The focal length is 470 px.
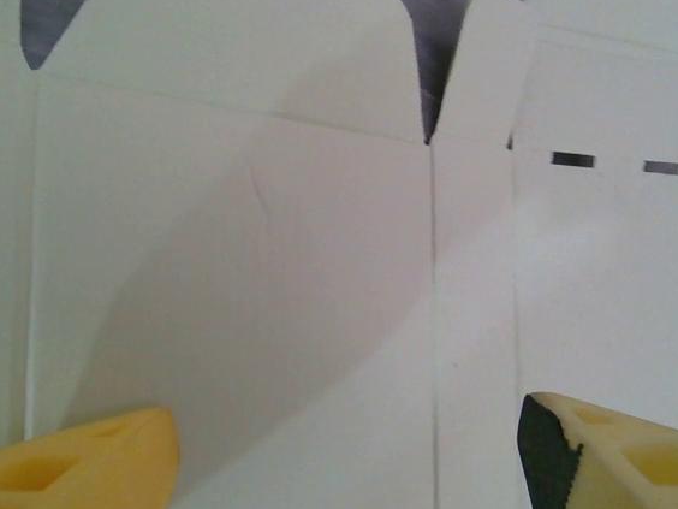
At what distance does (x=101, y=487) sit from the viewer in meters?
0.069

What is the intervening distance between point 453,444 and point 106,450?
0.102 metres

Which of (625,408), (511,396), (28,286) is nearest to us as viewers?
(28,286)

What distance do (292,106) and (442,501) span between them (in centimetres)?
11.9

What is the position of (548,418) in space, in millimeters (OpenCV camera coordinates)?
(36, 28, 81)

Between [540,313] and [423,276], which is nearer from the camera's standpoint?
[423,276]

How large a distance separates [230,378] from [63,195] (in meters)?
0.052

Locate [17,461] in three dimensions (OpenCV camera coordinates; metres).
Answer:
(-0.049, 0.031, 0.072)

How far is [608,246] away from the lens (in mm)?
177

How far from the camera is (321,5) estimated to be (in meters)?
0.120

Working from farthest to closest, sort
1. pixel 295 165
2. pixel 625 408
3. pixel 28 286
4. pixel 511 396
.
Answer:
pixel 625 408, pixel 511 396, pixel 295 165, pixel 28 286

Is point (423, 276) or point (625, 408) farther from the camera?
point (625, 408)

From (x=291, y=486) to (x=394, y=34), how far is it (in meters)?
0.122

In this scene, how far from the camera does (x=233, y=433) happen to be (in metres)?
0.107

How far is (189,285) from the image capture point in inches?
4.18

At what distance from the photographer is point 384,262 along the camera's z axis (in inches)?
5.12

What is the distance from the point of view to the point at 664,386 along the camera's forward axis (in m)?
0.184

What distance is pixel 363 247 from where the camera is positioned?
127 millimetres

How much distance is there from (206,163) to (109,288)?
35 millimetres

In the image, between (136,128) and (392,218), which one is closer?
(136,128)

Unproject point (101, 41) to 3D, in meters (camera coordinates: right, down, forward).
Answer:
(-0.049, -0.044, 0.096)

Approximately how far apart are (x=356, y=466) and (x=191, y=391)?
4.9 centimetres

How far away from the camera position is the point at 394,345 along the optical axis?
131mm
